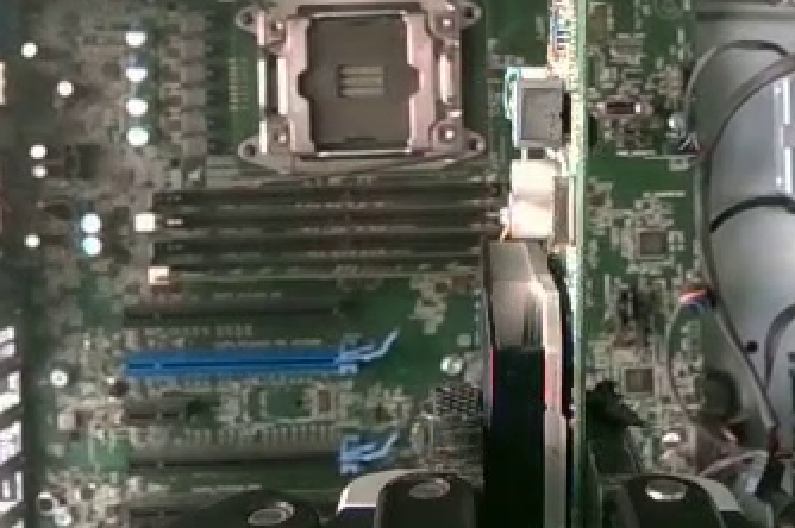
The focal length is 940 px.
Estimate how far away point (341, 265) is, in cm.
39.2
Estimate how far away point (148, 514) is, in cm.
38.9
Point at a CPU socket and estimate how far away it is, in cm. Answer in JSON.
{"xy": [360, 67], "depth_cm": 39.5}
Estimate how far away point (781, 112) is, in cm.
32.5
